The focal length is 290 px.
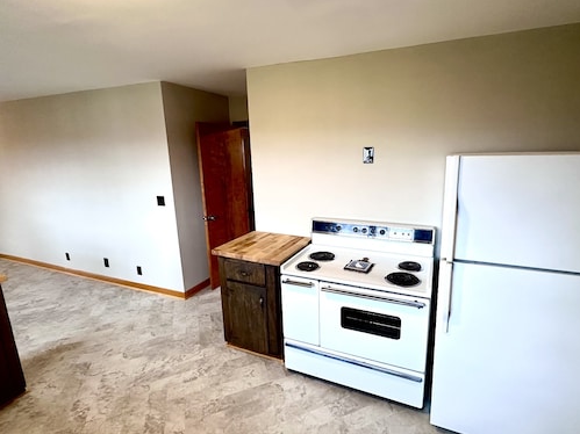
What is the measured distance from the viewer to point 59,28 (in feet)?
5.78

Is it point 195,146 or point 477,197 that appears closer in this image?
point 477,197

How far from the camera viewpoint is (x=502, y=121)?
6.12 feet

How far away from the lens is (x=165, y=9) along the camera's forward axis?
1.53 metres

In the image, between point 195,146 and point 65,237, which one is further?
point 65,237

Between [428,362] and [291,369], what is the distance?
1.01 metres

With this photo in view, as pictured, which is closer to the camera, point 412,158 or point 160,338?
point 412,158

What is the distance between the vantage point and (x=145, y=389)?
229 cm

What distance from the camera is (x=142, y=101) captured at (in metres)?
3.23

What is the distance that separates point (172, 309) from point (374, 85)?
306cm

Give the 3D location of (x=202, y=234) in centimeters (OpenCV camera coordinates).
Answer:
(-107, 22, 382)

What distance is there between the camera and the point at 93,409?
2153 mm

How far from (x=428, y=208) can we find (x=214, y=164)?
7.77 feet

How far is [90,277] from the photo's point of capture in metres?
4.32

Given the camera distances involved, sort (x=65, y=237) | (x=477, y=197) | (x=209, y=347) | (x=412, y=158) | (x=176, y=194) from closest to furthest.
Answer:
(x=477, y=197)
(x=412, y=158)
(x=209, y=347)
(x=176, y=194)
(x=65, y=237)

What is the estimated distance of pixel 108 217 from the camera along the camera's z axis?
12.7ft

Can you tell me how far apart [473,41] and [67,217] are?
4985 millimetres

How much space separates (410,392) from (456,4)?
2.28 metres

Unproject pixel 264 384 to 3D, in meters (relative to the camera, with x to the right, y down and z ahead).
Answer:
(-0.18, 1.25, 2.24)

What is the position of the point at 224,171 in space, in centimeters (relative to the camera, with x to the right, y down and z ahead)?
(-74, -54, 351)

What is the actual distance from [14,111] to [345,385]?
5.28 meters

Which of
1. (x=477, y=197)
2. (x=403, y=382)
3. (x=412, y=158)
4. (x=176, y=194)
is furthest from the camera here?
(x=176, y=194)

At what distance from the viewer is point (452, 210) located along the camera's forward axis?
1426mm
